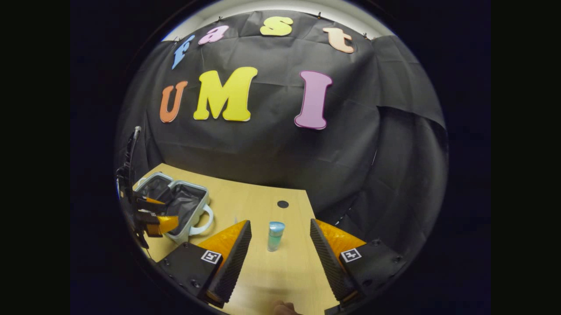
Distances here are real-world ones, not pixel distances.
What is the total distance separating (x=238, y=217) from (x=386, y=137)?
92.2 centimetres

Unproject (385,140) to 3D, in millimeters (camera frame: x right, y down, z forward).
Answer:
(639, -206, 663)

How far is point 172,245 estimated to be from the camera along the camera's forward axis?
1.047 feet

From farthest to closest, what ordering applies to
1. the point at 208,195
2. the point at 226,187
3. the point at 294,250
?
the point at 226,187
the point at 208,195
the point at 294,250

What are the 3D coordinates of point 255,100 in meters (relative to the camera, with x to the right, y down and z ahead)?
(-0.109, -0.391, 0.622)

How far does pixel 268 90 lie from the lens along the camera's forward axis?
1.968 feet

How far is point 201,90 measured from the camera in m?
0.592

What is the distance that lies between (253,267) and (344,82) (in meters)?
0.997

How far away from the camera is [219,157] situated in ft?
2.469

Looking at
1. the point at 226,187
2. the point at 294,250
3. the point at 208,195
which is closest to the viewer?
the point at 294,250

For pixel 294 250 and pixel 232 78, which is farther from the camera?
pixel 232 78

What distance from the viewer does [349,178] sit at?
0.823 metres

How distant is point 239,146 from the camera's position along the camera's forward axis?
0.714 metres

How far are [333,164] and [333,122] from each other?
0.869 ft

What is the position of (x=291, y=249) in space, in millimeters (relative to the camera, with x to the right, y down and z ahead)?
(47, 307, 426)

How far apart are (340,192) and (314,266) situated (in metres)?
0.612

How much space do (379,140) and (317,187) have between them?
518 millimetres

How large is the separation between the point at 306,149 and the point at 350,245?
26.84 inches

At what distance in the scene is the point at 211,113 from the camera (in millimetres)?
651

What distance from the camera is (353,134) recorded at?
27.75 inches

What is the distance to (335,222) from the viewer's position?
1.003 m

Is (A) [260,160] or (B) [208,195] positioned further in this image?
(A) [260,160]

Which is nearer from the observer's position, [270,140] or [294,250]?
[294,250]
